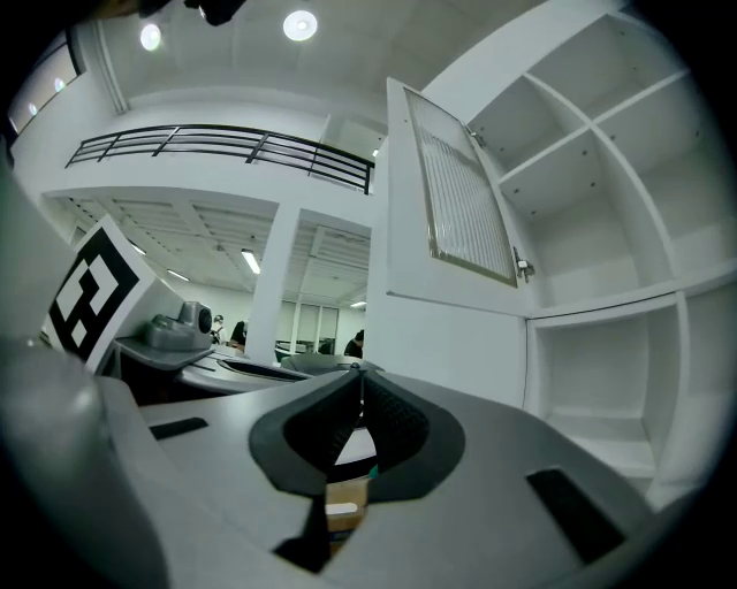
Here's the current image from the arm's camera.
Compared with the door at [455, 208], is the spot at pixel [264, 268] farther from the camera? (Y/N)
Y

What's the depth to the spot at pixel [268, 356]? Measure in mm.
approx. 1178 millimetres

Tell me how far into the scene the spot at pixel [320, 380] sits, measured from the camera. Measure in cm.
approx. 9.0 centimetres

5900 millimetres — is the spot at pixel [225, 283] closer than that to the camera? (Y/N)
Y

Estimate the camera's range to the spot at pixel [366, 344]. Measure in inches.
approx. 57.2 inches

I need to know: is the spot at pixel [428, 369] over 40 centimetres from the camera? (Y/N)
Y

